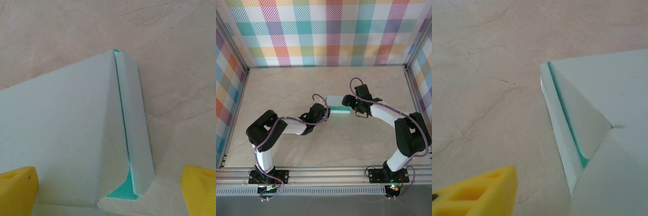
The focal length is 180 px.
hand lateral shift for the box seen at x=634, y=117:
right 3.1 centimetres
